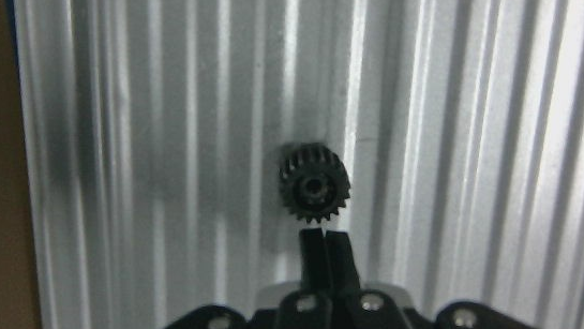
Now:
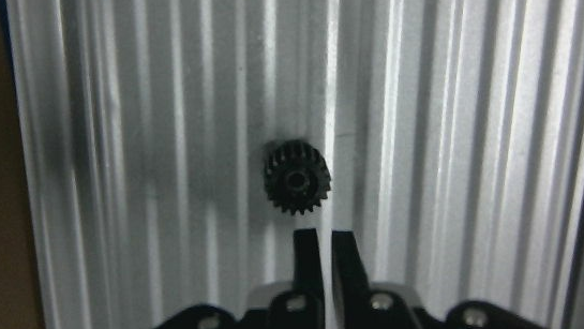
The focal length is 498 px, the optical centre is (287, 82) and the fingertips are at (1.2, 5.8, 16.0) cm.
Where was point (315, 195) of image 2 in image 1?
[333, 203]
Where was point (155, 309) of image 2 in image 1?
[159, 316]
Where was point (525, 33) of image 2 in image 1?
[564, 37]
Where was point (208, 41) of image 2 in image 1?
[225, 34]
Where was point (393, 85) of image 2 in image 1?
[420, 88]
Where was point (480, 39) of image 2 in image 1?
[515, 42]
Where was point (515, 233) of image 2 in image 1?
[543, 250]
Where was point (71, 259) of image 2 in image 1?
[72, 261]
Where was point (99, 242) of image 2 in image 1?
[102, 244]
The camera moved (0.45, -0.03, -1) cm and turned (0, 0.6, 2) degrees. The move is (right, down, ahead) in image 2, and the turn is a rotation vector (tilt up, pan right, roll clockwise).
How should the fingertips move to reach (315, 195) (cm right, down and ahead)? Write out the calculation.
In image 1: (333, 203)
Lens distortion: small
Without the rotation = (333, 203) rotated by (0, -0.6, -2) degrees = (332, 201)
Shift in x = 332 - 315 = 17 px
Pixels from centre = 332 - 287 = 45 px
Depth = (focal length * move right - pixels from centre * move ahead) / shift = (498 * 0.45 - 45 * (-1)) / 17 = (224.1 - (-45)) / 17 = 269.1 / 17 = 15.8 cm
Right of the camera = (x - centre x) * depth / focal length = (315 - 287) * 15.8 / 498 = 0.9 cm
Down from the camera = (y - centre y) * depth / focal length = (195 - 82) * 15.8 / 498 = 3.6 cm
Offset = (right, down, depth) - fingertips = (0.9, 3.6, 15.8) - (1.2, 5.8, 16.0) = (-0.3, -2.2, -0.2) cm
Between the fingers? no
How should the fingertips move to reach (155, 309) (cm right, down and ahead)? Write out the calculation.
In image 1: (159, 316)
Lens distortion: small
Without the rotation = (159, 316) rotated by (0, -0.6, -2) degrees = (162, 321)
Shift in y = 321 - 309 = 12 px
Pixels from centre = 321 - 82 = 239 px
Depth = (focal length * move down - pixels from centre * move ahead) / shift = (498 * (-0.03) - 239 * (-1)) / 12 = (-14.94 - (-239)) / 12 = 224.06 / 12 = 18.7 cm
Right of the camera = (x - centre x) * depth / focal length = (155 - 287) * 18.7 / 498 = -5.0 cm
Down from the camera = (y - centre y) * depth / focal length = (309 - 82) * 18.7 / 498 = 8.5 cm
Offset = (right, down, depth) - fingertips = (-5.0, 8.5, 18.7) - (1.2, 5.8, 16.0) = (-6.2, 2.7, 2.7) cm
Between the fingers? no
